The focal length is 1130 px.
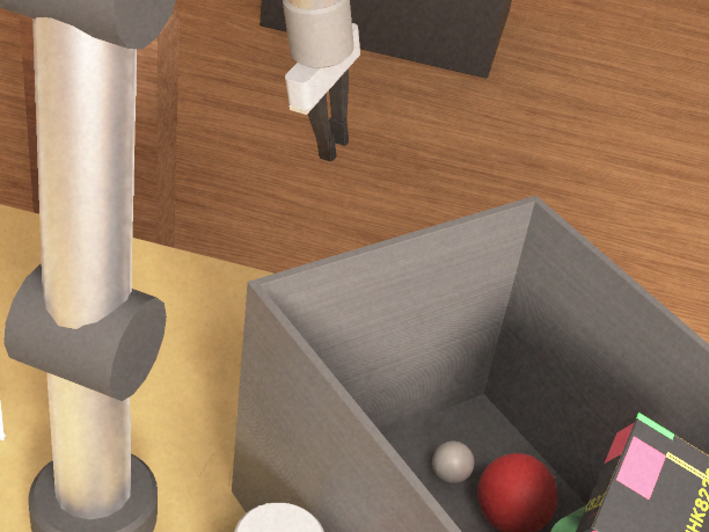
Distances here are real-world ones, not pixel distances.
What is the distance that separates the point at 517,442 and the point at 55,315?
0.443 metres

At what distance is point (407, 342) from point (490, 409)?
14.5 cm

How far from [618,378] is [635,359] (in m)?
0.029

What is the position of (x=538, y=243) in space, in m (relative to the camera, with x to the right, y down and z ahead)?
(0.147, -0.018, 0.901)

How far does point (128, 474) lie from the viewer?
83.1 centimetres

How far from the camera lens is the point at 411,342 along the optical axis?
91.3 centimetres

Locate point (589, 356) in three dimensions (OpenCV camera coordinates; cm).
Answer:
(18.5, 7.1, 88.3)

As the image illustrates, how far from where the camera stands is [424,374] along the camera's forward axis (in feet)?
3.123

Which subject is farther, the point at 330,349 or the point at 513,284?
the point at 513,284

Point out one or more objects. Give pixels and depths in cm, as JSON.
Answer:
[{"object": "ball", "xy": [453, 461], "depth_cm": 91.6}, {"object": "box", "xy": [657, 507], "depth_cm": 68.3}]

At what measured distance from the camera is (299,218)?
102.78 inches

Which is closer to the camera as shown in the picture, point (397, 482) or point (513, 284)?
point (397, 482)

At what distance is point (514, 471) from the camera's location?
2.862 ft

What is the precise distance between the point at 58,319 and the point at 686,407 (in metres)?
0.440

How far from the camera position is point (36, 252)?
1111 mm

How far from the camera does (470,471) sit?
36.38 inches

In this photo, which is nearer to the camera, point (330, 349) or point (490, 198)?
point (330, 349)

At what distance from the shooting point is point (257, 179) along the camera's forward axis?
2.713 metres
